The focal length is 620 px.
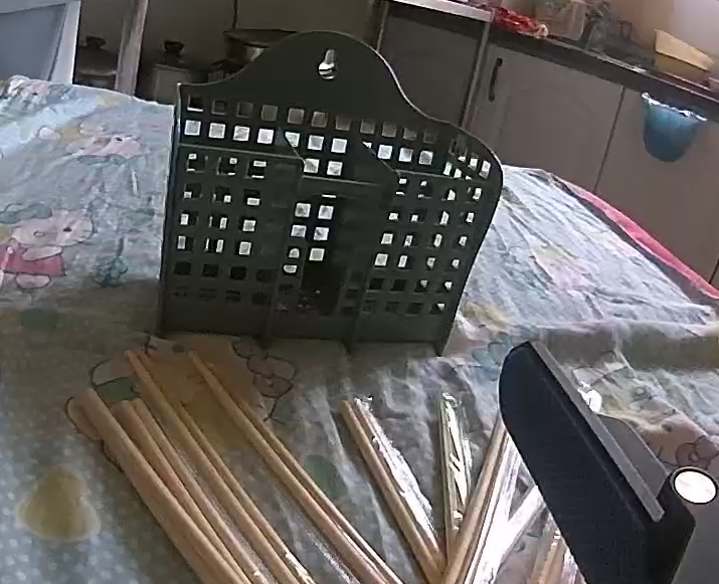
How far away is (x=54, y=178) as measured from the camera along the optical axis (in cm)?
44.7

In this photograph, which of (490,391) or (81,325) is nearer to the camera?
(81,325)

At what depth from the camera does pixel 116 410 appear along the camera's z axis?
256 millimetres

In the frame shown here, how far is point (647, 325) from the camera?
0.44 m

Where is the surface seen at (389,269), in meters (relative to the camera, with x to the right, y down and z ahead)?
(0.016, -0.012, 0.339)

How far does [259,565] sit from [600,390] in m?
0.25

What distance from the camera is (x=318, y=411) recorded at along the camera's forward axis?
29.3 cm

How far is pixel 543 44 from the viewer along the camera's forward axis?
1575 millimetres

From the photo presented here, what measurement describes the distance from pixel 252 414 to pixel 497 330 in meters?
0.18

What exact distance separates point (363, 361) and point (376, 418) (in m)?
0.05

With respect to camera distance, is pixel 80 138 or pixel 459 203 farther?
pixel 80 138

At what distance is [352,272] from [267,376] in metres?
0.07

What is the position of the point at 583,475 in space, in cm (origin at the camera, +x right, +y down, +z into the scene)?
(3.5, 2.9, 8.8)

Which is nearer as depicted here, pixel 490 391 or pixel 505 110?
pixel 490 391

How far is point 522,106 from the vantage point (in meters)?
1.66

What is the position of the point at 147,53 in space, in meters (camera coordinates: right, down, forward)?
(-0.421, -0.478, 1.133)

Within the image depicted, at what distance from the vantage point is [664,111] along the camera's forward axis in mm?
1353

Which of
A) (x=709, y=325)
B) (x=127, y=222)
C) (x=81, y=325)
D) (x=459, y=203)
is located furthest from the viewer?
(x=709, y=325)

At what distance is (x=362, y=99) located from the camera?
0.36 m

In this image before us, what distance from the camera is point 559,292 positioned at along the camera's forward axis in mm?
494

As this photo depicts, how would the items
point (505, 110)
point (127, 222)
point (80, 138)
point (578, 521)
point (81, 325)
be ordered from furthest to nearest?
point (505, 110) > point (80, 138) > point (127, 222) > point (81, 325) > point (578, 521)

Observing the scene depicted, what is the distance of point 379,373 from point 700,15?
6.692ft

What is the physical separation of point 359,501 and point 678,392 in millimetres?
262
